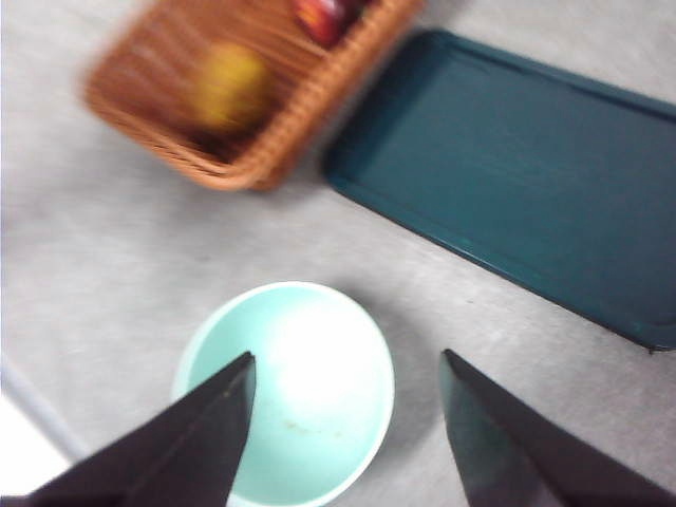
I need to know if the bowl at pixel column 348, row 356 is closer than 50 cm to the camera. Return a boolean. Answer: True
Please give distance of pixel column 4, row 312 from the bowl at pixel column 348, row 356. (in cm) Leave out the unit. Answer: 28.3
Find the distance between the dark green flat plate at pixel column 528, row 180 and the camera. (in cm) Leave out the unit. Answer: 32.7
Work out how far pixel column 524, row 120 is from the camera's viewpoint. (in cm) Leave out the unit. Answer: 34.6
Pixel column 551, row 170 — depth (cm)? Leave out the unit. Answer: 32.6
